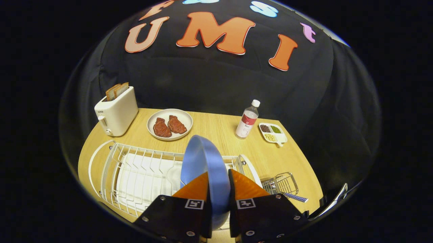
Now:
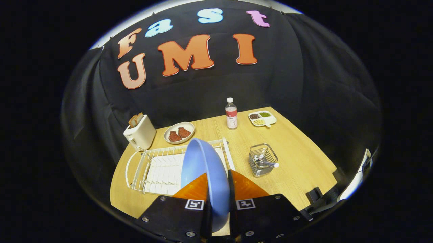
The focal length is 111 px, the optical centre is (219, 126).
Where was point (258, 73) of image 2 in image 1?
[282, 82]
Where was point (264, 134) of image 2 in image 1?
[274, 154]
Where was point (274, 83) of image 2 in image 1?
[292, 97]
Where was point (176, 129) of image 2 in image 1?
[165, 117]
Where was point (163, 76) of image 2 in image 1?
[175, 46]
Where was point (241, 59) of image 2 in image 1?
[275, 60]
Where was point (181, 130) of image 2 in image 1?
[173, 120]
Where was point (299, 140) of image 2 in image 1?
[304, 167]
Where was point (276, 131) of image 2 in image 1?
[285, 153]
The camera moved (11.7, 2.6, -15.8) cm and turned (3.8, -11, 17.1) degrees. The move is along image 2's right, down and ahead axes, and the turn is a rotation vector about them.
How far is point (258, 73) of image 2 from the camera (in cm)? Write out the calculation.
Same point in image 1: (282, 82)
Lens distortion: too large to triangulate
Depth ≈ 65.7 cm
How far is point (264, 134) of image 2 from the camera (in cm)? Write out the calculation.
Same point in image 1: (274, 154)
Lens distortion: too large to triangulate
Depth ≈ 51.2 cm
